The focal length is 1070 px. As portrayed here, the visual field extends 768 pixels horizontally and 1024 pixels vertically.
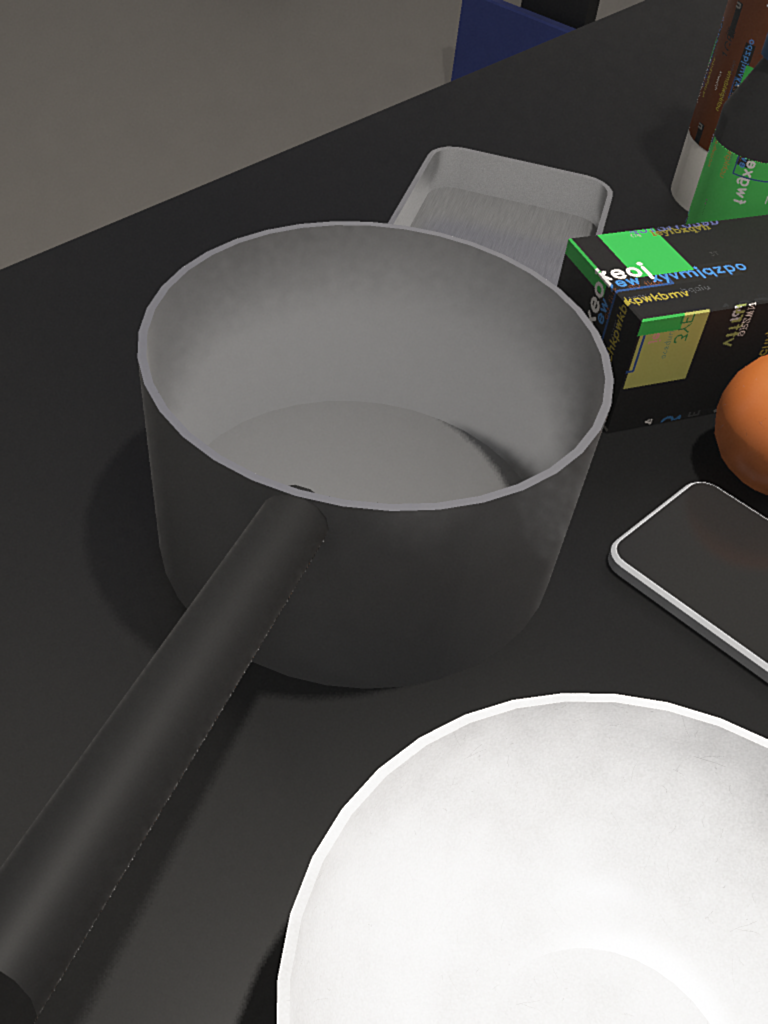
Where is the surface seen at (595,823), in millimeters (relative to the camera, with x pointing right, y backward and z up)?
(67, -341, -99)

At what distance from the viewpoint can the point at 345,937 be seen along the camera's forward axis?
0.972 ft

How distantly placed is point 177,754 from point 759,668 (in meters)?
0.255

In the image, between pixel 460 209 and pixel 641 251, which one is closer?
pixel 641 251

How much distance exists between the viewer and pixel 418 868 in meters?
0.321

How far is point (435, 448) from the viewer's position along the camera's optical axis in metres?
0.487

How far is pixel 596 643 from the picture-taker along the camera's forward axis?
1.377 feet

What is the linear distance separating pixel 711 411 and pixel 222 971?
1.153 feet

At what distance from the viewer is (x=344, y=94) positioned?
272.3 centimetres

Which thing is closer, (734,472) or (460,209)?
(734,472)

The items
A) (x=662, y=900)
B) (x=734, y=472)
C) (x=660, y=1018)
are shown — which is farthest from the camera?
(x=734, y=472)

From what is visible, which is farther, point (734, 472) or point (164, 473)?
point (734, 472)

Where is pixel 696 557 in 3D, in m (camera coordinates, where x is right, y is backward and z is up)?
(0.130, -0.447, -0.019)

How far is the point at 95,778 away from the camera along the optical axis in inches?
8.97

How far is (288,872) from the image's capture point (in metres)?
0.341

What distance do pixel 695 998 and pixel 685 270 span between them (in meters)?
0.318

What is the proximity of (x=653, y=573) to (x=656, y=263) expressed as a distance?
0.512 feet

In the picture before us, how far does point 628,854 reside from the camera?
340 millimetres

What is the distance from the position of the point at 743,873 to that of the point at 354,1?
3.290 m

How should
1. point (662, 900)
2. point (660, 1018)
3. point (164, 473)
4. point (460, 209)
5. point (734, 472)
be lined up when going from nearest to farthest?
point (660, 1018) → point (662, 900) → point (164, 473) → point (734, 472) → point (460, 209)

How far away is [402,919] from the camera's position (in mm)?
314

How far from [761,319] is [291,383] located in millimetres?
219

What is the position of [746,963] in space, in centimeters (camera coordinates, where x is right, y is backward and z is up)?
(11.0, -32.4, -13.7)
